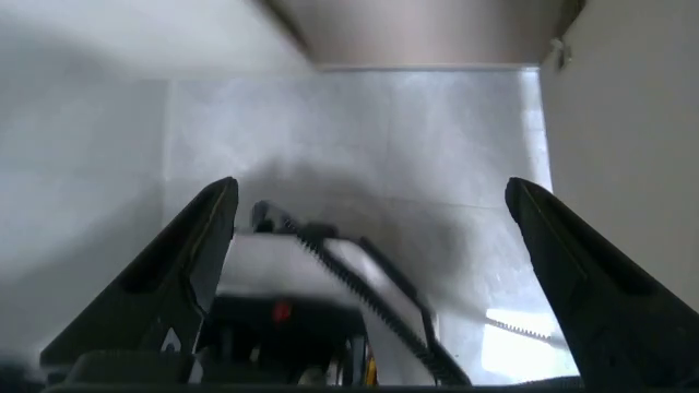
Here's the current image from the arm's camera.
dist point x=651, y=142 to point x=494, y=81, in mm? about 455 millimeters
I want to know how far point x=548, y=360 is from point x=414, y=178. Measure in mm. about 415 millimeters
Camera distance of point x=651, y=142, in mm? about 260 millimeters
